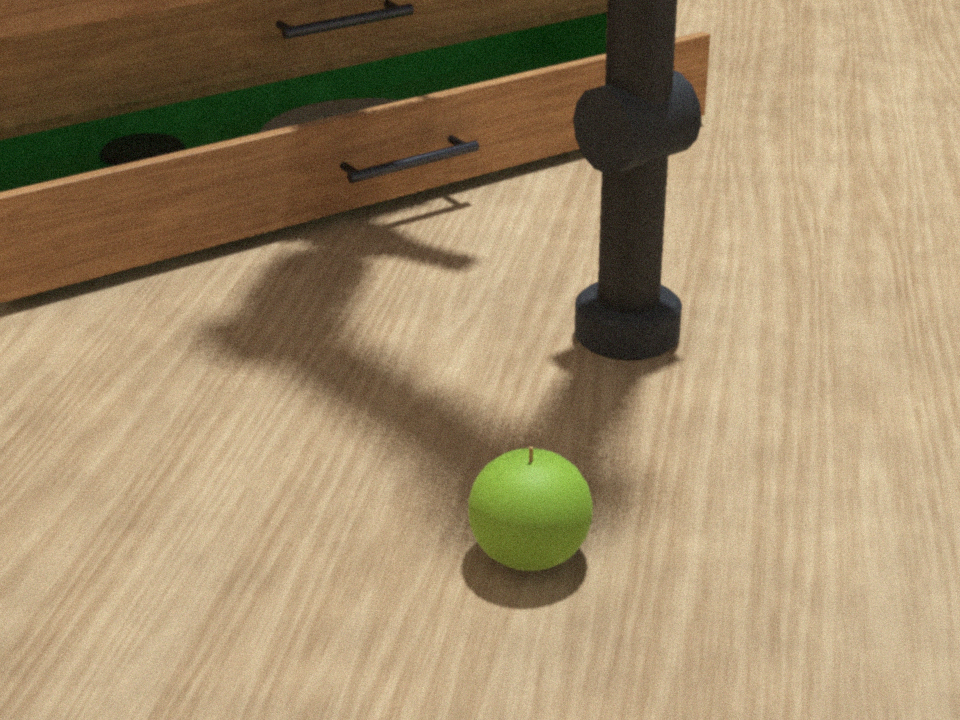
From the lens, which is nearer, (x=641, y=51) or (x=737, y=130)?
(x=641, y=51)

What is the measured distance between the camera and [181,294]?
1.25 metres

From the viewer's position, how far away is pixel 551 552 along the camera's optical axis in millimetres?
874

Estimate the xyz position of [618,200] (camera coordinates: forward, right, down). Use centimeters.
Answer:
(109.0, 10.6, -12.2)

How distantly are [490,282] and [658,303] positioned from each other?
0.588ft

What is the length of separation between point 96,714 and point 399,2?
0.86 meters

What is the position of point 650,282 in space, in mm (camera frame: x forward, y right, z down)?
(1125, 134, -61)

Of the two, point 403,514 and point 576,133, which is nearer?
point 403,514

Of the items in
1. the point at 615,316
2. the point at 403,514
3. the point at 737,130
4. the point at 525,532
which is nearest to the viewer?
the point at 525,532

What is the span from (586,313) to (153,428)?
348mm

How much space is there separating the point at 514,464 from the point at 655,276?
30.0 cm

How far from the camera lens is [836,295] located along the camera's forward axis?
1.23 meters

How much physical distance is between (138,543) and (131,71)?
0.55 metres

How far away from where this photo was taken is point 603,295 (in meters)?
1.14

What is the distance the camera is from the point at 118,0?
117.6cm

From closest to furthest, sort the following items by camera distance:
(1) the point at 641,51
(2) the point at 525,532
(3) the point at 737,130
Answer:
(2) the point at 525,532
(1) the point at 641,51
(3) the point at 737,130

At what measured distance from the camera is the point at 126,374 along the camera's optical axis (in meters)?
1.13

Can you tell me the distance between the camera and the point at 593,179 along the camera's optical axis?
4.806ft

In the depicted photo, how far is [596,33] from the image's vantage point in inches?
66.62

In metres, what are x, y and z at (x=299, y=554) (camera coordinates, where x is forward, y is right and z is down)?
(0.923, -0.117, 0.126)

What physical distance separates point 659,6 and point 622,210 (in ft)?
0.52

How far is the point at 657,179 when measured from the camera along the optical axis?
3.552 feet
